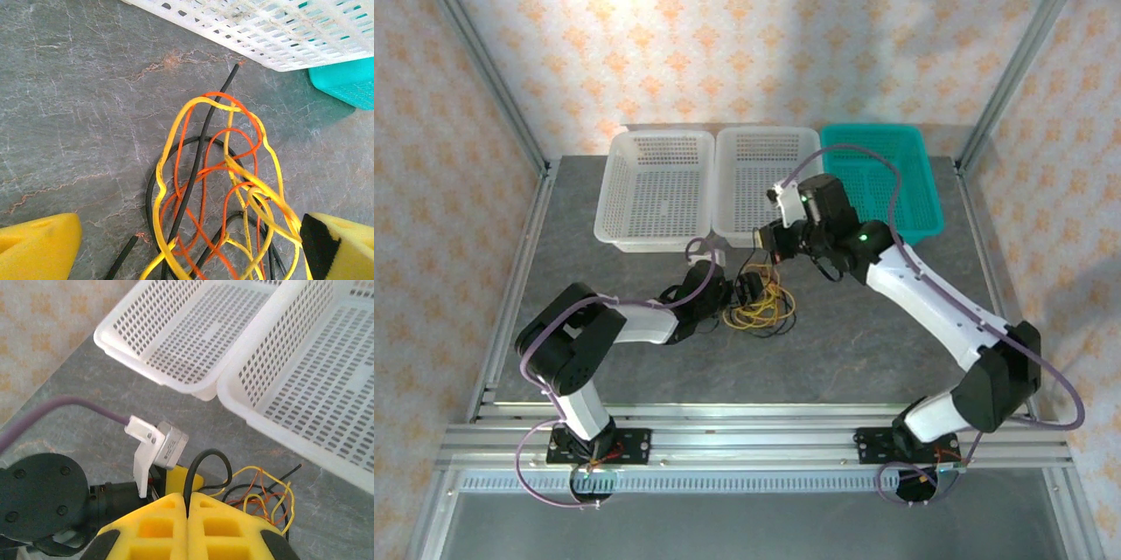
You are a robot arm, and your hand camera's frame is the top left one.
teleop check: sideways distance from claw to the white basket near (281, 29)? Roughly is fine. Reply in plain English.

The lateral move that lines the hand up with the white basket near (281, 29) is 6cm to the right.

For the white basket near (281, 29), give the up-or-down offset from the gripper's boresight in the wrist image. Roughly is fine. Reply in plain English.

The end-effector-frame vertical offset from the gripper line to the white basket near (281, 29) comes out to 7cm up.

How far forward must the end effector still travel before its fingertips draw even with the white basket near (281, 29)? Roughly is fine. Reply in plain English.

For the fingertips to be even with the white basket near (281, 29), the arm must advance 9cm.

